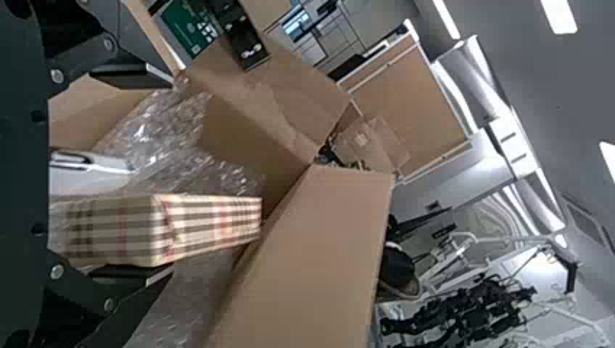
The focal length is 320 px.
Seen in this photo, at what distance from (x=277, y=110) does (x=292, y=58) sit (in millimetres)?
54

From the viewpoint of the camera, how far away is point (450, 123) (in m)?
3.622

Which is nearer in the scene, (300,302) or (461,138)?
(300,302)

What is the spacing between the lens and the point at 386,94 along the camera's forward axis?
11.875ft

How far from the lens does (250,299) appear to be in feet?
0.593

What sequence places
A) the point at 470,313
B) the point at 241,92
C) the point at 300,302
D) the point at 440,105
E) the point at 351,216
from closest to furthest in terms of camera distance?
the point at 300,302 → the point at 351,216 → the point at 241,92 → the point at 470,313 → the point at 440,105

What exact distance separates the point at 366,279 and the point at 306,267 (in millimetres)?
37

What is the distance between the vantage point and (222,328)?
0.167 metres

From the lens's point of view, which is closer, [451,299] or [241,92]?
[241,92]

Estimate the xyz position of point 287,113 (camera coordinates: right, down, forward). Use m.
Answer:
(-0.022, -0.054, 0.287)

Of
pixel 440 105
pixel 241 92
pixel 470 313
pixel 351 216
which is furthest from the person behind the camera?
pixel 440 105

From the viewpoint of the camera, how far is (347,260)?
0.646 feet

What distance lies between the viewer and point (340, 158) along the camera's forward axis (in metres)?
1.819

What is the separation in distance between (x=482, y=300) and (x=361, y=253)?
288.8cm

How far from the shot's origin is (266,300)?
0.179 m

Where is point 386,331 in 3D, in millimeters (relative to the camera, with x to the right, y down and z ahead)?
(682, 1449, 2858)

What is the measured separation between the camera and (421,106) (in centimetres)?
360.3

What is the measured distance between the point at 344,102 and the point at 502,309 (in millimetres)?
2960

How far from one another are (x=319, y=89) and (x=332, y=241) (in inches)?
5.97

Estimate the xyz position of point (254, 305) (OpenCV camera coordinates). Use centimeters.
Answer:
(-3.2, 7.5, 17.7)

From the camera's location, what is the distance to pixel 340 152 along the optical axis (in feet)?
5.941

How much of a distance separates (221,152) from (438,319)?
2908 mm

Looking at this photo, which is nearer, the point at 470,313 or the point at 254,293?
the point at 254,293
